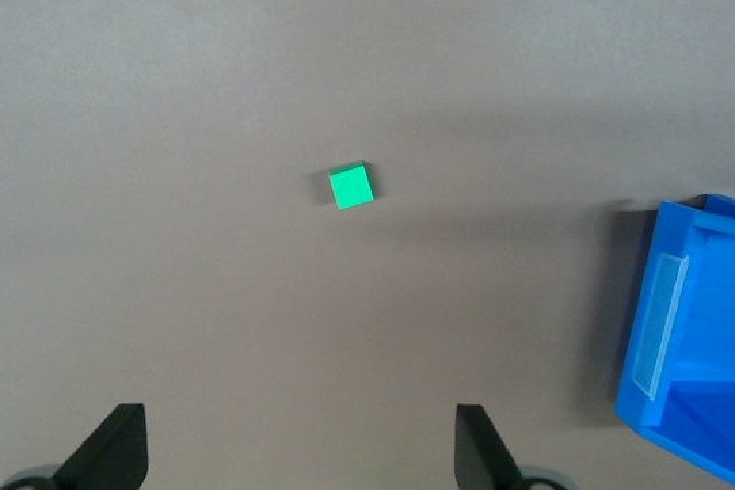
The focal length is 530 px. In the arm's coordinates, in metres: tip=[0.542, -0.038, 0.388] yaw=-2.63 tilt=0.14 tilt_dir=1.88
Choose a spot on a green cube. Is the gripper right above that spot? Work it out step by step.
Green cube: at (350, 183)
Spot straight below the gripper: (335, 217)
Error right in the picture ~ 0.017 m
Error up in the picture ~ 0.038 m
Picture right, in the arm's axes = (cos(yaw), sin(yaw)) = (cos(-2.63), sin(-2.63)) = (-0.872, -0.490)
Picture up, in the arm's axes = (-sin(yaw), cos(yaw)) = (0.490, -0.872)
Move = error right * picture right + error up * picture up = 0.017 * (-0.872, -0.490) + 0.038 * (0.490, -0.872) = (0.004, -0.041) m
New position = tip + move = (0.542, -0.038) + (0.004, -0.041) = (0.546, -0.079) m
Distance to move = sqrt(0.004**2 + (-0.041)**2) = 0.041 m
Lined up (within 0.02 m)? 0.041 >= 0.02, so no
